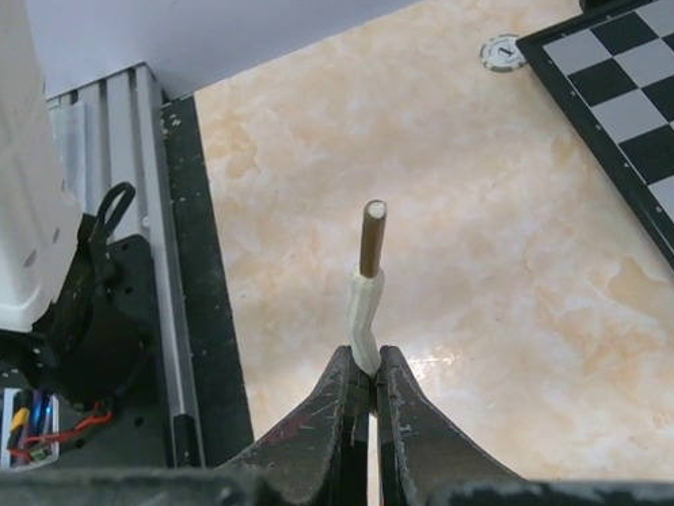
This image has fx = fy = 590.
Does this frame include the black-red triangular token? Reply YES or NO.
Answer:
NO
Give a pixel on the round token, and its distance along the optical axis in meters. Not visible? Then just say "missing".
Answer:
column 503, row 53, 0.46 m
